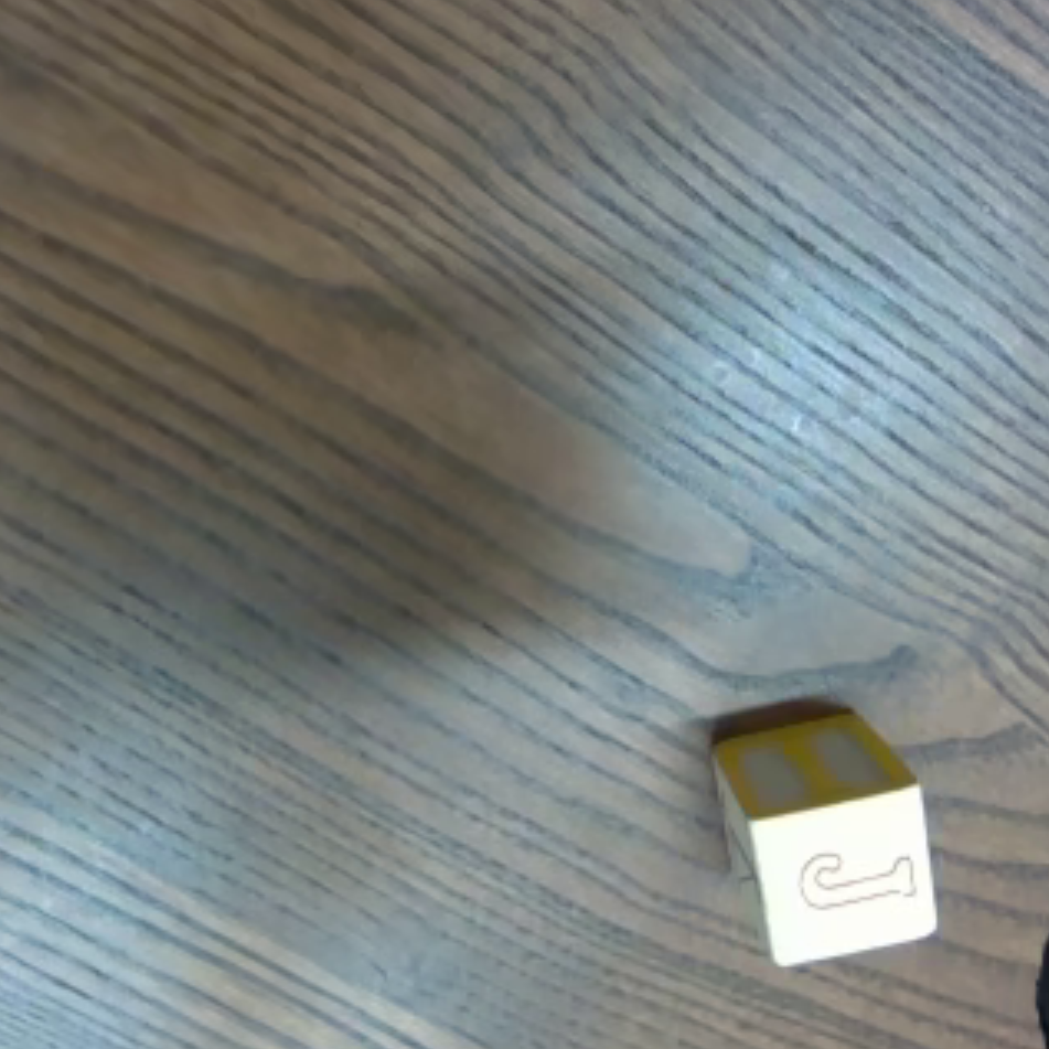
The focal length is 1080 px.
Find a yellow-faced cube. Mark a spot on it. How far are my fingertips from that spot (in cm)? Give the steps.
Where the fingertips would meet: at (460, 938), depth ≈ 9.5 cm
Yellow-faced cube: at (815, 785), depth ≈ 18.7 cm
Forward = object depth - fingertip depth = 18.7 - 9.5 = 9.2 cm
Right of the fingertips ≈ 6.1 cm
Down from the fingertips ≈ 0.6 cm
Distance = √(forward² + right² + down²) = √(9.2² + 6.1² + 0.6²) = 11.1 cm
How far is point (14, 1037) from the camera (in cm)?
22.6
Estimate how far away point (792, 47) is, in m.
0.17
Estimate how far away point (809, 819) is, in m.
0.18
